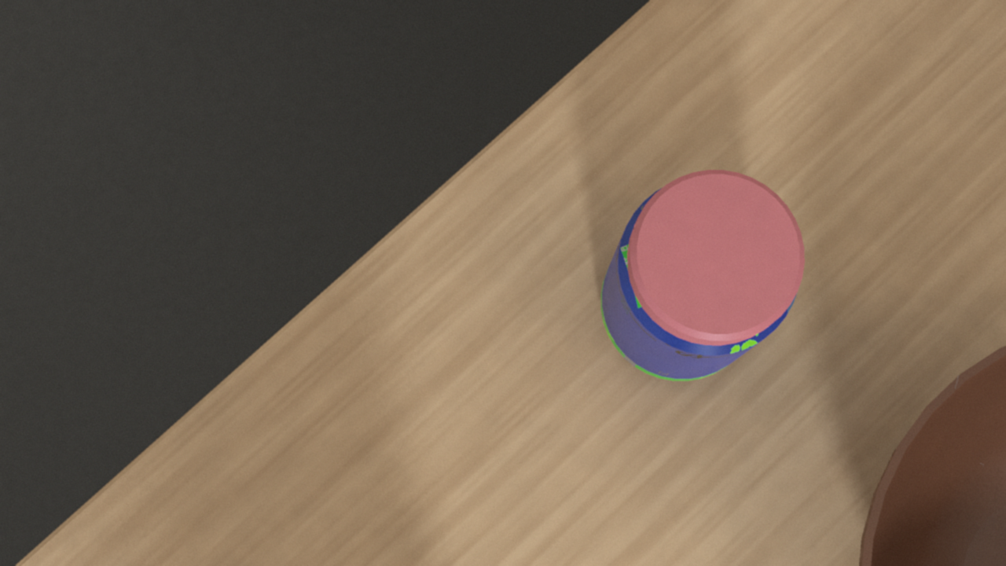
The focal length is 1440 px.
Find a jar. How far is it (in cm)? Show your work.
Location: (702, 274)
Edges: (645, 199), (752, 346)
Size in pixels = √((752 - 645)² + (346 - 199)²) = 182 px
True size ≈ 6.2 cm
Depth = focal length · true size / size in pixels = 1440 · 6.2 / 182 = 49.1 cm
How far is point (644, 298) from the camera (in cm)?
47.1
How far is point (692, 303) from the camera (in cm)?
46.9
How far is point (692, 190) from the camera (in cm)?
47.5
